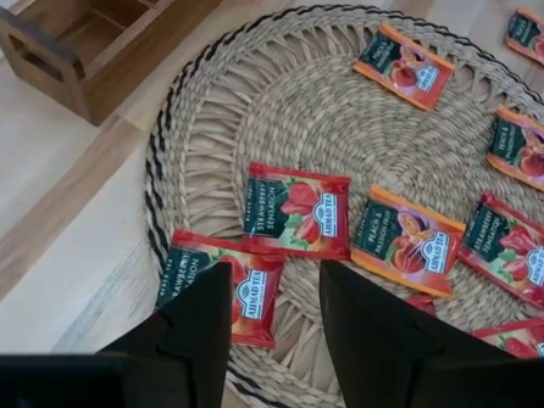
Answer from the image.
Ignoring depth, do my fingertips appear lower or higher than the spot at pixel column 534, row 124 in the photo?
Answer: lower
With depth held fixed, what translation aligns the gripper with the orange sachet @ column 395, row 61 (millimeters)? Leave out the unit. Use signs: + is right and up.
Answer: [124, 63]
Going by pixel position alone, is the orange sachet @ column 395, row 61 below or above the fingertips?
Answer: above
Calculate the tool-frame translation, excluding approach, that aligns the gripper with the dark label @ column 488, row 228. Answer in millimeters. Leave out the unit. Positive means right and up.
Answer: [175, -56]
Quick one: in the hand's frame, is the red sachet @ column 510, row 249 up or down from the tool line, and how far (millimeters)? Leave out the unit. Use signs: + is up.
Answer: -69
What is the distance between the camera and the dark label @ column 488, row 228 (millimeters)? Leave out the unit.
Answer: 296
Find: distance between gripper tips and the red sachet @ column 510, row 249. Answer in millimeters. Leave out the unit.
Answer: 264
